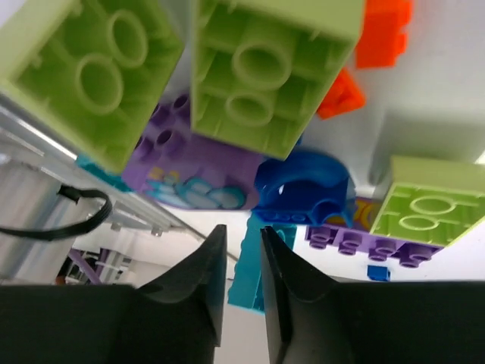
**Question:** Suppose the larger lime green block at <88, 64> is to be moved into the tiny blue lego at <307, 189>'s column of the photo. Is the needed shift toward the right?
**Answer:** Yes.

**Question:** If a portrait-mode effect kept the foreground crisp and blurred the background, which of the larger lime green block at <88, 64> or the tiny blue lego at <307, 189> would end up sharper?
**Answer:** The larger lime green block.

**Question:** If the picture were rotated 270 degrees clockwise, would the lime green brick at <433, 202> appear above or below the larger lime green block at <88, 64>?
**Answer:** Above.

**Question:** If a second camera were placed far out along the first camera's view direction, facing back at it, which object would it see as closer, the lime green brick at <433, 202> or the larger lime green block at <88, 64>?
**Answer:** The lime green brick.

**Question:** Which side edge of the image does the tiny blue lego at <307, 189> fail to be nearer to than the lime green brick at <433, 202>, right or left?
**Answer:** Right.

